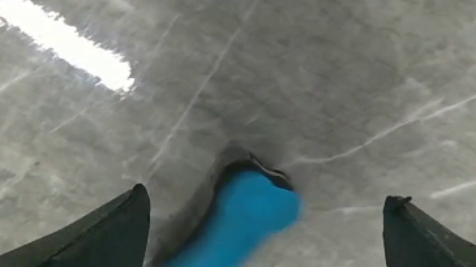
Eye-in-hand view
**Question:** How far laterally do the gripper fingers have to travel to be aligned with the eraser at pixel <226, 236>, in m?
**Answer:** Left 0.020 meters

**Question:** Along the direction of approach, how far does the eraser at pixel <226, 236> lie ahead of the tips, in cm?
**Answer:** 2.5 centimeters

